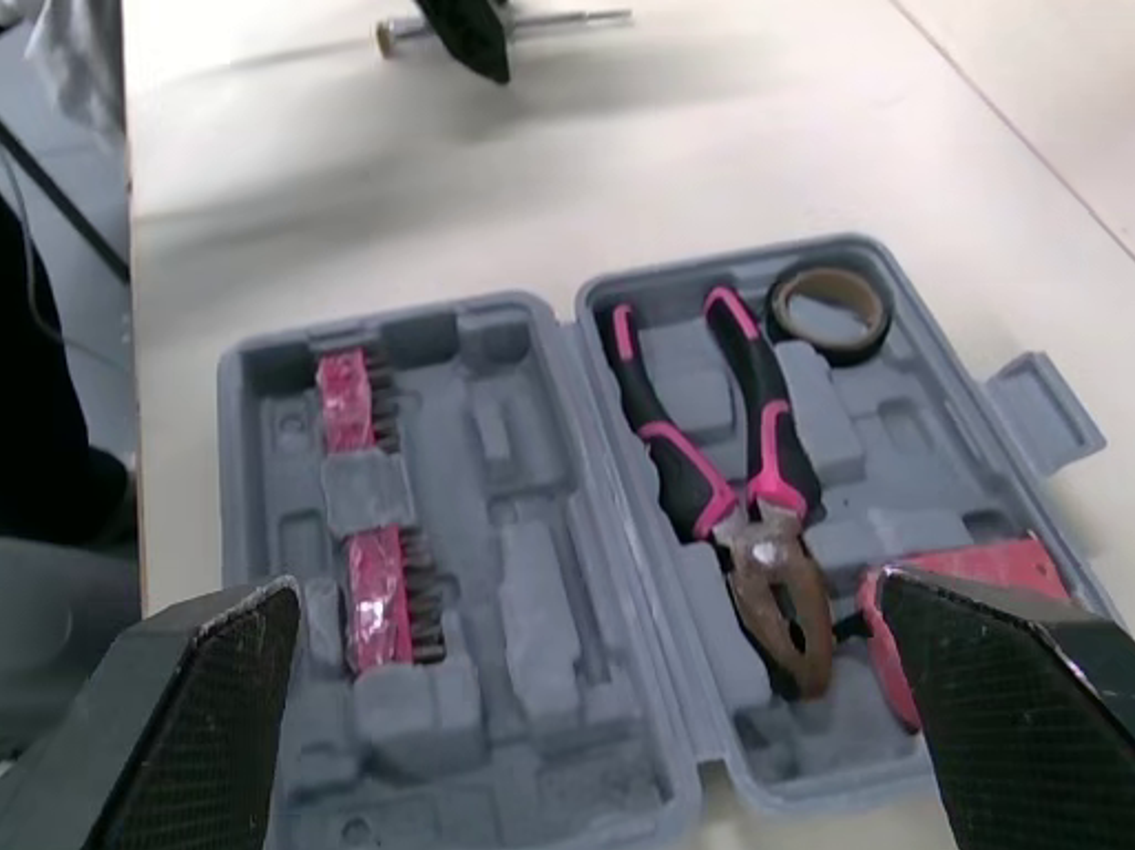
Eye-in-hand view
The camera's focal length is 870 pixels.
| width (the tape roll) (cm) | 4.3 |
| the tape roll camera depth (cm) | 32.0 |
